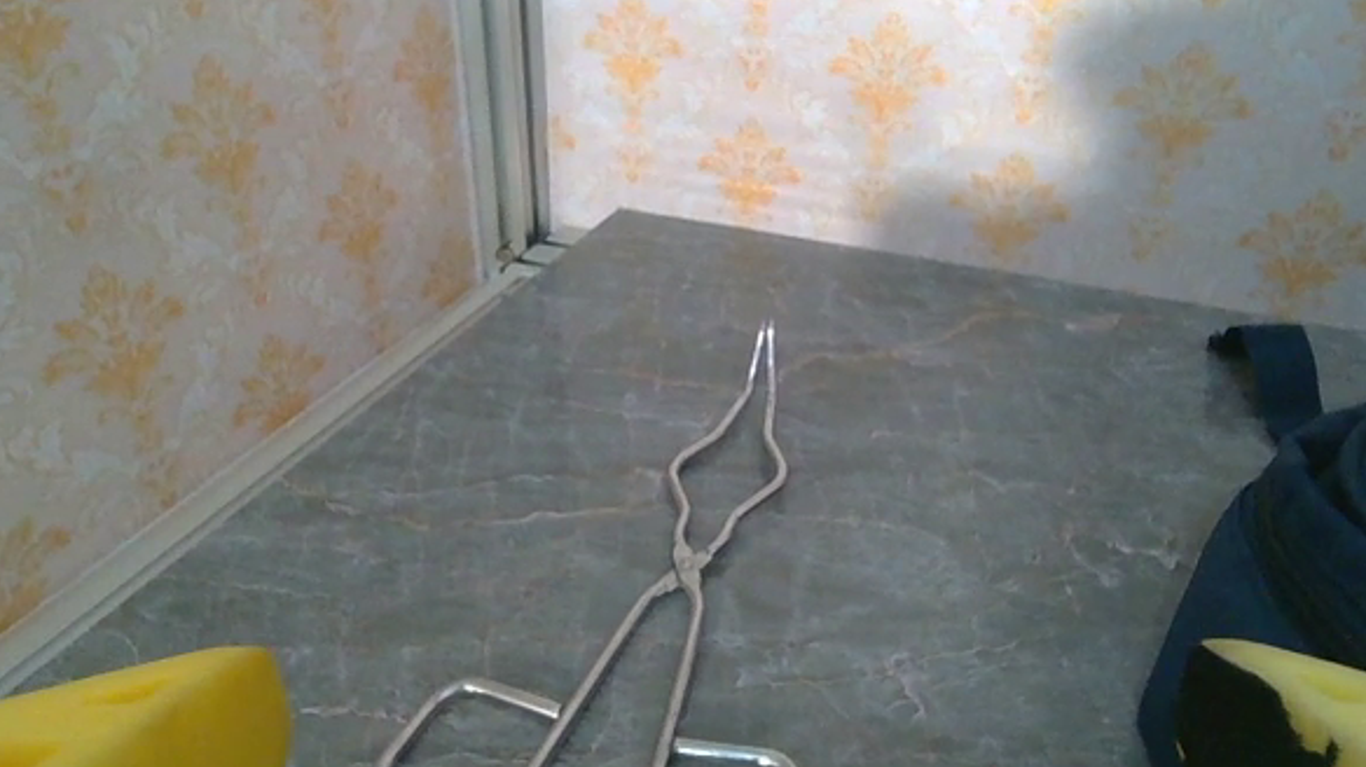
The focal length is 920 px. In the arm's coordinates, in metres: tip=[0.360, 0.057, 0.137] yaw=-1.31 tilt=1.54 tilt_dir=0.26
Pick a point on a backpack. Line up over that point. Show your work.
Backpack: pixel (1332, 562)
Spot straight below the gripper: below the image
Gap right in the image: about 0.142 m
Gap up in the image: about 0.096 m
Image right, in the arm's axes = (cos(yaw), sin(yaw)) = (cos(-1.31), sin(-1.31)) = (0.258, -0.966)
Image up, in the arm's axes = (-sin(yaw), cos(yaw)) = (0.966, 0.258)
Move = gap right * image right + gap up * image up = 0.142 * (0.258, -0.966) + 0.096 * (0.966, 0.258) = (0.129, -0.112) m
New position = tip + move = (0.360, 0.057) + (0.129, -0.112) = (0.489, -0.055) m
Length of the move = sqrt(0.129^2 + (-0.112)^2) = 0.171 m
Lined up already (within 0.02 m)? 0.171 >= 0.02, so no
